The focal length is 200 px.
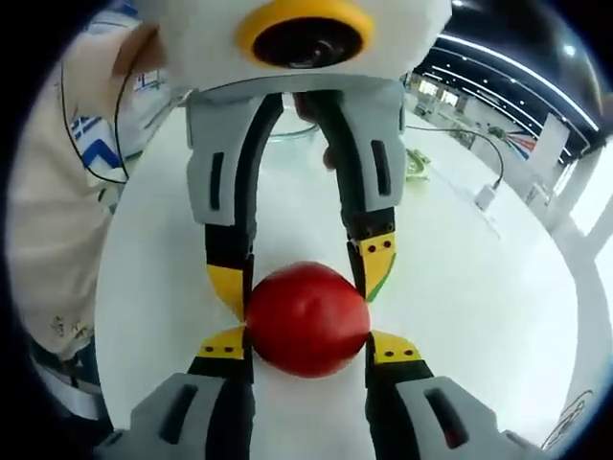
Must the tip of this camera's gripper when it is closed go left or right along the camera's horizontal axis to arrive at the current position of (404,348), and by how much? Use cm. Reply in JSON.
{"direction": "right", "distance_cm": 3.1}

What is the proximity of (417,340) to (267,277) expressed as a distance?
0.13 meters

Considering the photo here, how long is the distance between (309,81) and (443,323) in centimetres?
20.3

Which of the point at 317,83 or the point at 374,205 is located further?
the point at 374,205

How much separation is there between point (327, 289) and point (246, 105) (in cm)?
9.4

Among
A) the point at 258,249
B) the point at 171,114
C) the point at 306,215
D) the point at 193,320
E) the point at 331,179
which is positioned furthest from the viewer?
the point at 171,114

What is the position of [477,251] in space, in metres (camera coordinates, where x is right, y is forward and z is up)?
(0.228, 0.226, -0.021)

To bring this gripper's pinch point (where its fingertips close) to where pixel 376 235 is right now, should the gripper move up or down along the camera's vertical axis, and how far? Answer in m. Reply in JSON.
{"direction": "up", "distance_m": 0.056}

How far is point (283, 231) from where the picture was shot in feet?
0.62

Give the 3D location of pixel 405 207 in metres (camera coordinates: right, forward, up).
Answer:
(0.116, 0.252, 0.040)

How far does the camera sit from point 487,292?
17.9cm

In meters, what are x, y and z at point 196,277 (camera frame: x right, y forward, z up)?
(-0.098, 0.139, -0.032)

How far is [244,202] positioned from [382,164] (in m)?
0.07

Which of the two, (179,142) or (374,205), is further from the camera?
(179,142)

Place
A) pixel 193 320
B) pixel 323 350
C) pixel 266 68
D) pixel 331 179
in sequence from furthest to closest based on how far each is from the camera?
pixel 331 179
pixel 193 320
pixel 323 350
pixel 266 68

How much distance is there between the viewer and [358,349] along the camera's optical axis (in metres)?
0.10

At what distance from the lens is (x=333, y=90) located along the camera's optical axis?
74mm

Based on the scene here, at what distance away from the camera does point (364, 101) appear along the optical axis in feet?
0.25

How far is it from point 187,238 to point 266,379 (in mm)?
140

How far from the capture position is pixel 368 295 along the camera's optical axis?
12.4 cm

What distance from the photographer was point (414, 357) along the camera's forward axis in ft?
0.24

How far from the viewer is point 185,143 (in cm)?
28.7

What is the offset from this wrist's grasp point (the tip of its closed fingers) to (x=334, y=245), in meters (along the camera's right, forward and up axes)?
(0.004, 0.059, 0.047)

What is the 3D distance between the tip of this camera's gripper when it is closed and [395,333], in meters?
0.05

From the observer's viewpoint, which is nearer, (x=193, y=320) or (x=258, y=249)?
(x=193, y=320)

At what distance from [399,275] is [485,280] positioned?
0.461ft

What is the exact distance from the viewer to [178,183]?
21.0 cm
